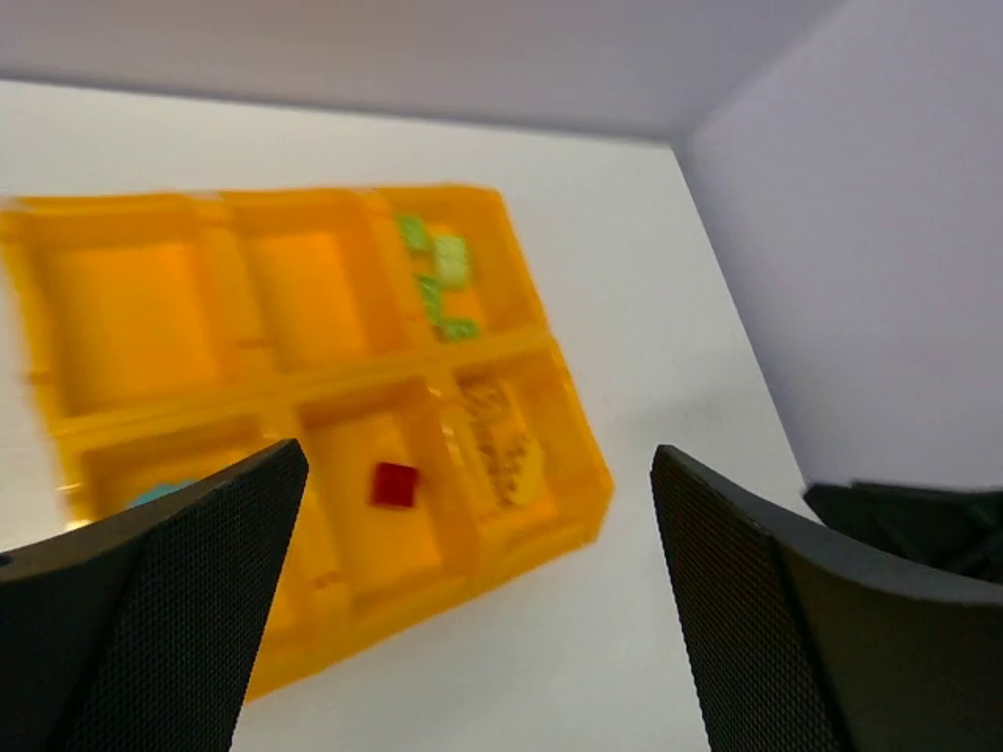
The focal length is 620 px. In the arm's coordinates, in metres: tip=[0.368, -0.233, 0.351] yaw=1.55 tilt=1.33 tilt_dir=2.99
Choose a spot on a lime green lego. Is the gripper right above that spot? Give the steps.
Lime green lego: at (450, 246)
Spot straight below the gripper: (256, 573)
Offset right in the image ≈ 0.119 m
Offset up in the image ≈ 0.298 m
Image right, in the arm's axes = (cos(yaw), sin(yaw)) = (cos(1.55), sin(1.55)) = (0.021, 1.000)
Image up, in the arm's axes = (-sin(yaw), cos(yaw)) = (-1.000, 0.021)
Move = offset right * image right + offset up * image up = 0.119 * (0.021, 1.000) + 0.298 * (-1.000, 0.021) = (-0.296, 0.125) m
Target = tip + move = (0.368, -0.233) + (-0.296, 0.125) = (0.072, -0.108) m
Distance to move = sqrt((-0.296)^2 + 0.125^2) = 0.321 m
Lined up (within 0.02 m)? 0.321 >= 0.02, so no
